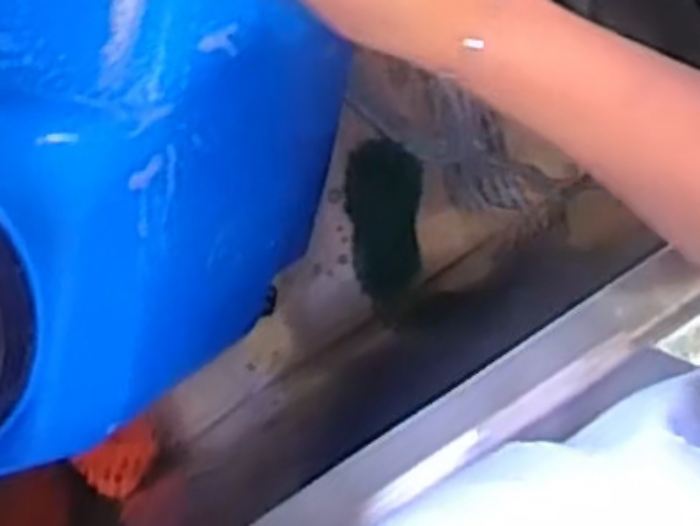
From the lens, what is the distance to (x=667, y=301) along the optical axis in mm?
559

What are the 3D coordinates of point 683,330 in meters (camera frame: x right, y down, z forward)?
(0.168, 0.034, 0.564)

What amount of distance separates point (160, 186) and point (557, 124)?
0.547 ft

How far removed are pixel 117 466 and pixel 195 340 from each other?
377 mm

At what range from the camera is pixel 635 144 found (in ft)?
1.434

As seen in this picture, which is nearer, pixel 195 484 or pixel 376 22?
pixel 376 22

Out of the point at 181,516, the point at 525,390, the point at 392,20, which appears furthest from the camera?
the point at 181,516

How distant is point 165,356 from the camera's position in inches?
20.54

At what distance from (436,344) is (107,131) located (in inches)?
14.52

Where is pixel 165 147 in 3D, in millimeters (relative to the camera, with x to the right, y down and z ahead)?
(-77, -48, 472)

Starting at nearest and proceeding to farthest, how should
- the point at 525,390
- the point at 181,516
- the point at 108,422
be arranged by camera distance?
1. the point at 108,422
2. the point at 525,390
3. the point at 181,516

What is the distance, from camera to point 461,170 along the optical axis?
3.007 feet

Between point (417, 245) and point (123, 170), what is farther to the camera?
point (417, 245)

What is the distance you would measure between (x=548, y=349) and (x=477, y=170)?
1.222 ft

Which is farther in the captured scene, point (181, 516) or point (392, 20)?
point (181, 516)

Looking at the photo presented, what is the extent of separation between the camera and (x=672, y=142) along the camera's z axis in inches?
16.99

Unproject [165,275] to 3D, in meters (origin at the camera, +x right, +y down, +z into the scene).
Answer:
(-0.081, 0.005, 0.499)

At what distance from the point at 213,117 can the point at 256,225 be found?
121mm

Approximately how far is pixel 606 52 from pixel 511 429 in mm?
211

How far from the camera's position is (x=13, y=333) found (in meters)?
0.430

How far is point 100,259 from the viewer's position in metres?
0.459

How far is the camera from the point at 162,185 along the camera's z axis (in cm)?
47.4

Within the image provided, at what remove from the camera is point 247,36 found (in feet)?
1.683
